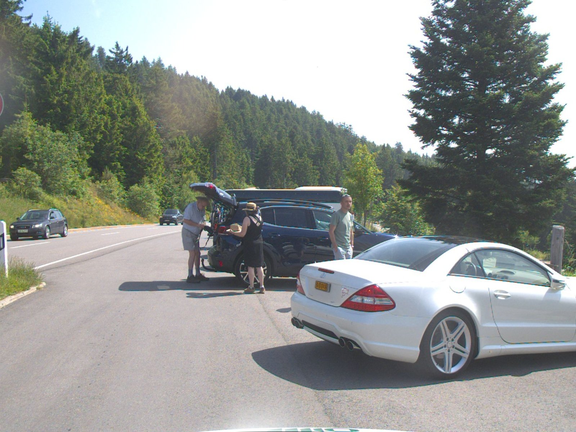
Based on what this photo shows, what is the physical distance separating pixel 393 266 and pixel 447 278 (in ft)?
1.75

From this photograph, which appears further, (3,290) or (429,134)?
(429,134)

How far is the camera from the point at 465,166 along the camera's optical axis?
1934cm

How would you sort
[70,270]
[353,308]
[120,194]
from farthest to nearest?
[120,194], [70,270], [353,308]

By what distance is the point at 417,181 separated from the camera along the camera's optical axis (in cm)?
2316

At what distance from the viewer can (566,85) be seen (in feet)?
64.3

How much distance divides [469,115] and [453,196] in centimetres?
322

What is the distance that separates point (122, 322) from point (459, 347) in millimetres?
4448

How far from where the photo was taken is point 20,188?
44961 mm

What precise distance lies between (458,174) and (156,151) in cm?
6588

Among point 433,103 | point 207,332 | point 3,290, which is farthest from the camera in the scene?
point 433,103

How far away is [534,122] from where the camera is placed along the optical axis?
18119mm

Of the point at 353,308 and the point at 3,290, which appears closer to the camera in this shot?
the point at 353,308

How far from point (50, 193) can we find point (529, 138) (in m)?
42.0

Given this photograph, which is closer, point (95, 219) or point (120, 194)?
point (95, 219)

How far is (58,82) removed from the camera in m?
55.7

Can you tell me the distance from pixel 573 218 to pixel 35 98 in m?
48.6

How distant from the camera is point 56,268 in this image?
14106mm

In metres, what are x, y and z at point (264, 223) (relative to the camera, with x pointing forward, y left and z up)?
(10.58, 0.44, -0.12)

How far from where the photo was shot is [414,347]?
5356 millimetres

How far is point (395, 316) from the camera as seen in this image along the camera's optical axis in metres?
5.40

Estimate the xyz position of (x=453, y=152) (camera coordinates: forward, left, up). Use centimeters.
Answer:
(1927, -546, 201)

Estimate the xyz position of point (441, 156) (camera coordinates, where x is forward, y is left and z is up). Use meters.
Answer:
(19.77, -5.20, 1.92)
